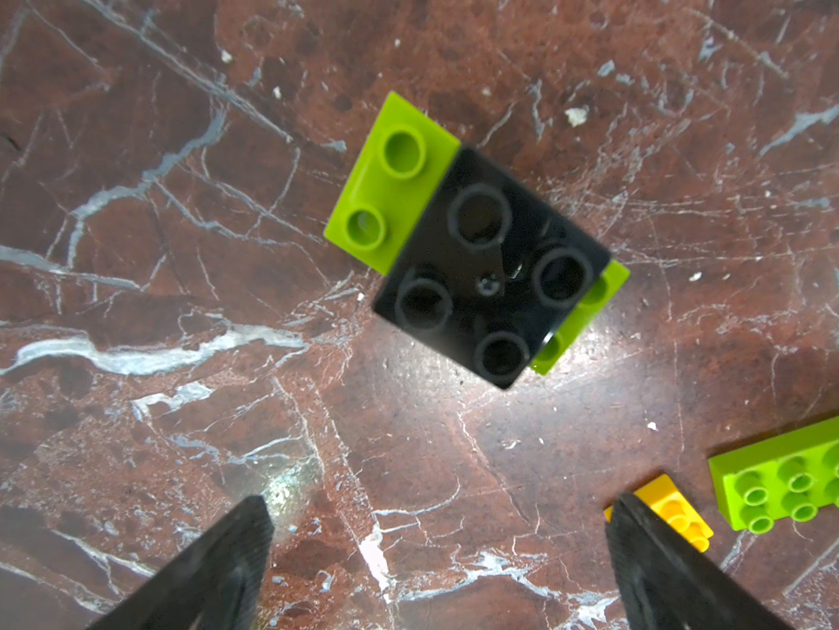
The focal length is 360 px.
Which side of the image, left or right, is nearer to the long lime-green studded plastic brick at x=837, y=460?
A: right
B: left

A

Which side of the yellow brick at x=658, y=493, right or left in the image, would need padding to protect it from a sideways knock against the long lime-green studded plastic brick at x=837, y=460?
A: left
B: right

B

